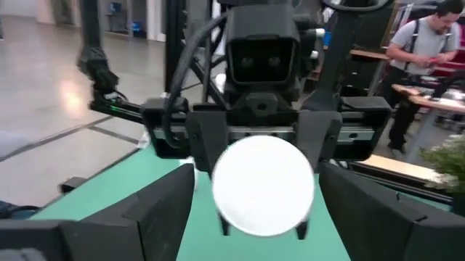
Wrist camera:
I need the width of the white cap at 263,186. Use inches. 1.7
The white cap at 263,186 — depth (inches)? 3.8
